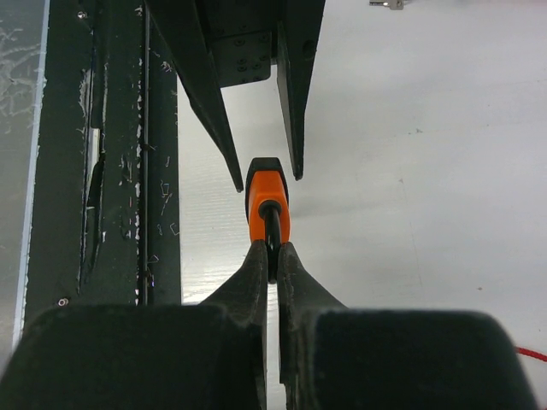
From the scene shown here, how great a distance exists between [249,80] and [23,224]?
0.306 meters

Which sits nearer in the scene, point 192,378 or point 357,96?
point 192,378

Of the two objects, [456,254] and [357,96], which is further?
[357,96]

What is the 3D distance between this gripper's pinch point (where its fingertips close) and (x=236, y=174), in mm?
79

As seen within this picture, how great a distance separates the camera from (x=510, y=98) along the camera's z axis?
0.364 meters

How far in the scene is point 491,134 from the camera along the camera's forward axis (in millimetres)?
356

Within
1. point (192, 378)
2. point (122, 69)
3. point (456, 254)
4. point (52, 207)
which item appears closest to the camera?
point (192, 378)

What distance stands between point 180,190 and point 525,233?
1.171 ft

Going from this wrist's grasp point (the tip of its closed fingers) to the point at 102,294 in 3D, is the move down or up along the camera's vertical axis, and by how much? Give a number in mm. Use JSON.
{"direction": "down", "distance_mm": 69}

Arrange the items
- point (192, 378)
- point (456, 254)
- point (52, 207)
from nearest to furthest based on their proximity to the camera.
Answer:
1. point (192, 378)
2. point (456, 254)
3. point (52, 207)

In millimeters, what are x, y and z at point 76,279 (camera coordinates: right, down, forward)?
(-207, 73, 342)

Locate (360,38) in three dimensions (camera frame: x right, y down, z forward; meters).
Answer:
(0.099, -0.201, 0.393)

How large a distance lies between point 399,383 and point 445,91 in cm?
41.2

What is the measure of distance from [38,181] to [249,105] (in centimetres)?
25.1

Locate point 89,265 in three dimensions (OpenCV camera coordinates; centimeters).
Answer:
(-19.6, 5.9, 34.7)

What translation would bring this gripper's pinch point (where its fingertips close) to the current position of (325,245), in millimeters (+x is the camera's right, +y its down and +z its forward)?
(50, 19, 190)

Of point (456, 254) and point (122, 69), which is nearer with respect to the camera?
point (456, 254)

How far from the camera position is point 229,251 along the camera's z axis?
1.132 ft

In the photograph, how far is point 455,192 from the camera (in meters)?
0.344

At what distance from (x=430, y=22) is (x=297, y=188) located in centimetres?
25.9

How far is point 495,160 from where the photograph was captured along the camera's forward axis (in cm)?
35.0

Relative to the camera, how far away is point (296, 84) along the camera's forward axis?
0.187m

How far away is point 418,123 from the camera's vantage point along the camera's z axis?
1.195ft

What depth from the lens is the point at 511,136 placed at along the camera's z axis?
1.163 ft

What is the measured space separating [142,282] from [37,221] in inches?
5.33

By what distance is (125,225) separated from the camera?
1.169ft

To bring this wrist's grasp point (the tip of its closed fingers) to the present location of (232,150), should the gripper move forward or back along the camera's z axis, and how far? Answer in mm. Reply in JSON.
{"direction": "forward", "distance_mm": 53}
